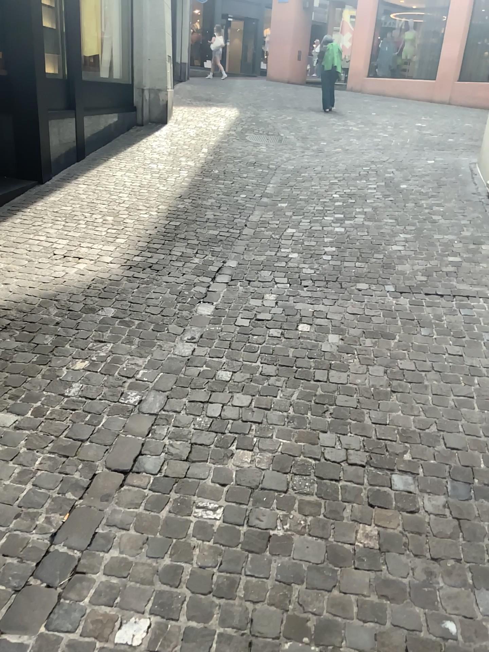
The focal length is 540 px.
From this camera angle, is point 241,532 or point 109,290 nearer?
point 241,532

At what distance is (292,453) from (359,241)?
2.73m

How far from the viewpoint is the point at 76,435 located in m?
2.38

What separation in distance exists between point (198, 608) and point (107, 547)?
40 centimetres

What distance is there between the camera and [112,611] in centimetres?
164

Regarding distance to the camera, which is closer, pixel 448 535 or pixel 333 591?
pixel 333 591

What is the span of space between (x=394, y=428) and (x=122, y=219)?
3360 millimetres

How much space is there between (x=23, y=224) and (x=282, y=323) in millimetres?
2693

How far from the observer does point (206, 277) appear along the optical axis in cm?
395

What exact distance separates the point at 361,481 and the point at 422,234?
3.12 meters

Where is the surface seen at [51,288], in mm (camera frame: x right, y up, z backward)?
(-1303, 210, -3658)

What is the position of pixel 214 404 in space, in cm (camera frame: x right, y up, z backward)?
(-14, -42, -263)

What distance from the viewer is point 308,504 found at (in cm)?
206

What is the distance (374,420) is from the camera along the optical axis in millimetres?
2533

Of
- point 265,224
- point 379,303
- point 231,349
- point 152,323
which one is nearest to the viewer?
point 231,349

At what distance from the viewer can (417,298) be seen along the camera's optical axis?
3686 millimetres

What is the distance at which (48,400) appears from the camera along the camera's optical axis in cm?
259

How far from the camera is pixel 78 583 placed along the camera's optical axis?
1.72 metres

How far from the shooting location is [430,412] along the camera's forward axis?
258cm

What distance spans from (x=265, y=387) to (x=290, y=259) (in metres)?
1.75

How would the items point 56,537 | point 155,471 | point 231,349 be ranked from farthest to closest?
point 231,349 > point 155,471 > point 56,537

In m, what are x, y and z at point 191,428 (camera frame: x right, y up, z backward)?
(-0.24, -0.50, -2.47)

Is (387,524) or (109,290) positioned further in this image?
(109,290)
